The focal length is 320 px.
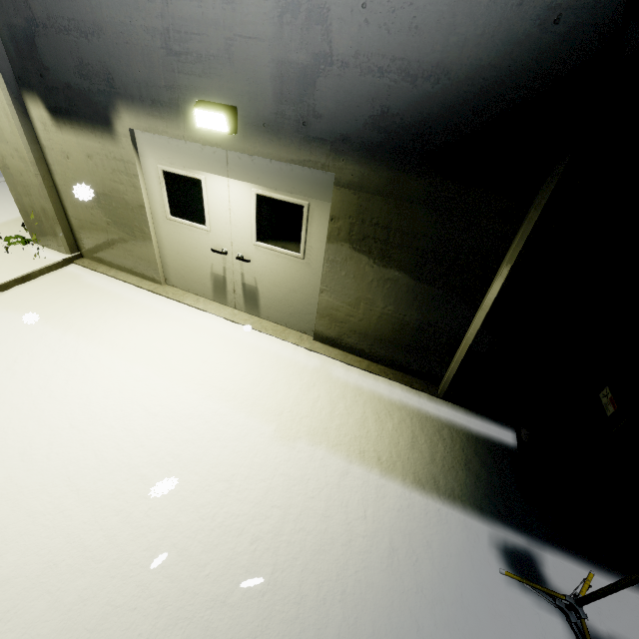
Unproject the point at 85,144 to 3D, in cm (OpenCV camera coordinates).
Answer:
(-348, -261, 475)

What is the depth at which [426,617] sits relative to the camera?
258 cm

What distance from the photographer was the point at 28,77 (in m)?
4.51

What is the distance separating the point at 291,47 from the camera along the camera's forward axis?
312cm

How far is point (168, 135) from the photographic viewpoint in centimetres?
414

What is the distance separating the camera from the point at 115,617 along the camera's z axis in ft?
7.84

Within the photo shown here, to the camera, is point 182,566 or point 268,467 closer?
point 182,566

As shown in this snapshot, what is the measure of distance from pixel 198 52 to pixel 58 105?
2.65 meters

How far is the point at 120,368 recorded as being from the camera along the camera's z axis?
13.9 ft

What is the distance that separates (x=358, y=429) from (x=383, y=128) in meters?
3.34

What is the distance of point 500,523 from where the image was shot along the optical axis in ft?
10.6

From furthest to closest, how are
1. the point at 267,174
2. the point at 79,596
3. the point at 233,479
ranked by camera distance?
the point at 267,174 > the point at 233,479 > the point at 79,596

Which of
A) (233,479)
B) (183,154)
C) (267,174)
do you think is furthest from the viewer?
(183,154)

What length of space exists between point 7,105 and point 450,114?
20.1 feet

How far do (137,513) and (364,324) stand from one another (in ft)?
10.8

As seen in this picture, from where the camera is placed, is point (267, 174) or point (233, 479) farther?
point (267, 174)

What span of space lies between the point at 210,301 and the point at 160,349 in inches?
52.4

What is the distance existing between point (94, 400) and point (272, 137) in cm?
374

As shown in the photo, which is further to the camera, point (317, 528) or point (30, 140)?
point (30, 140)

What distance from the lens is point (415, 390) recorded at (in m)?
4.54

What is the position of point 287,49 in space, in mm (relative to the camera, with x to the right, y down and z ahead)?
(-319, -2658, 3145)

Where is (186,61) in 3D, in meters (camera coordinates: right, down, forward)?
(-1.49, -2.89, 3.57)

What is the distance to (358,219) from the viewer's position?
377cm
